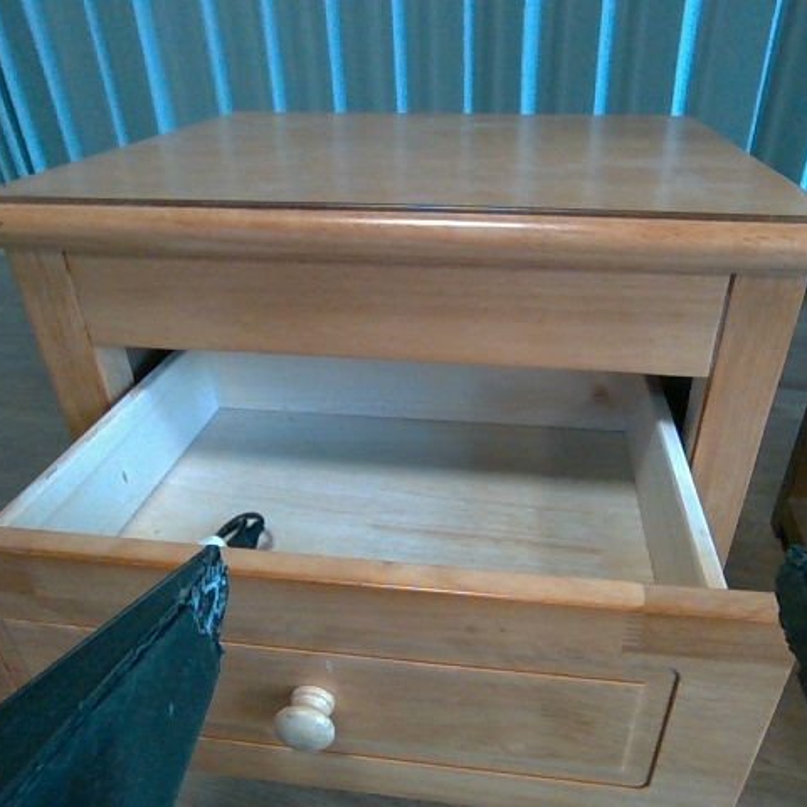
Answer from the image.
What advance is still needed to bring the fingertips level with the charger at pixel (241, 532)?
Around 229mm.
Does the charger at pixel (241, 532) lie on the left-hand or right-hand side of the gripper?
Left.
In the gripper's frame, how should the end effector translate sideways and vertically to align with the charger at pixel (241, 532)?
Left 123mm; down 189mm.
